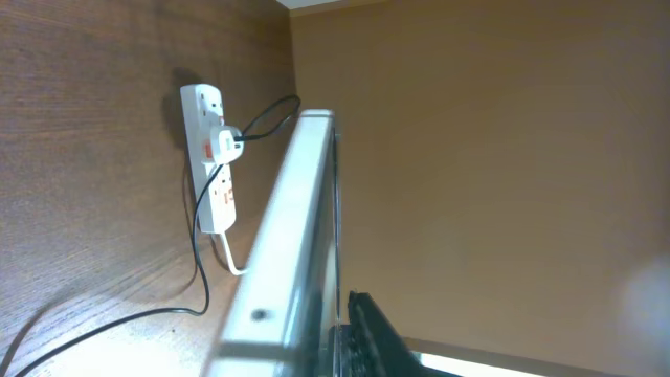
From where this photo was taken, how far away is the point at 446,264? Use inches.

31.0 inches

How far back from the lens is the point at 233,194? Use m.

0.566 metres

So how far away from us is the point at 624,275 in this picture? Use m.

0.673 metres

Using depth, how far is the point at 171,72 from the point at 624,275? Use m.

0.886 metres

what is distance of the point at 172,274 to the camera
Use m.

0.430 metres

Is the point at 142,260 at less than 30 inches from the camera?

Yes

